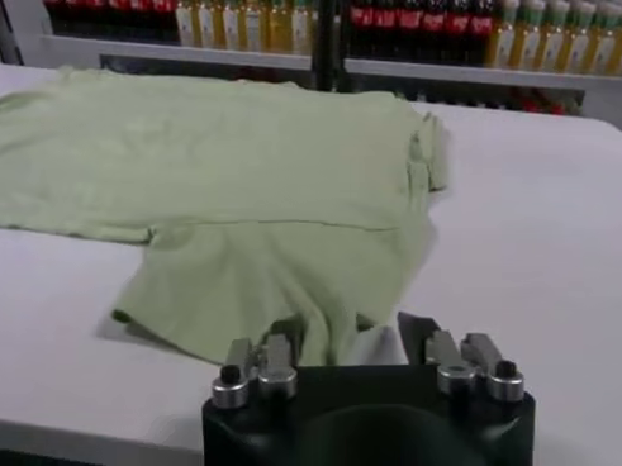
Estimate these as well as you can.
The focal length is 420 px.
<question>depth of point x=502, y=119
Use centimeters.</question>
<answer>58.1</answer>
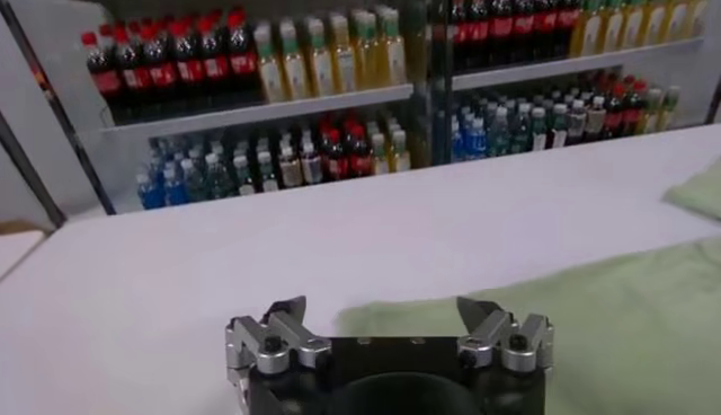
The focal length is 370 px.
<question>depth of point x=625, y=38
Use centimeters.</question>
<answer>116.9</answer>
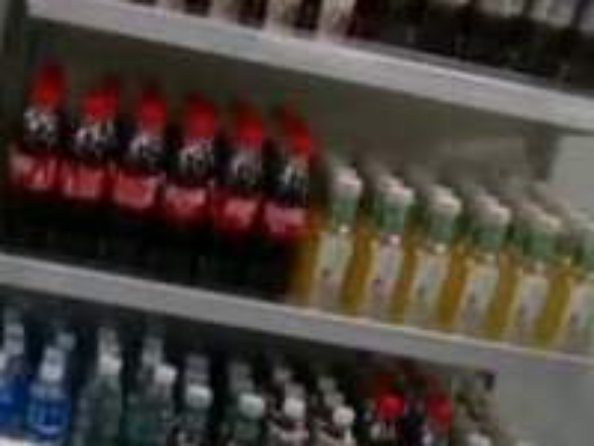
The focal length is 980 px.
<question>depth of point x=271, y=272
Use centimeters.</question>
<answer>142.5</answer>
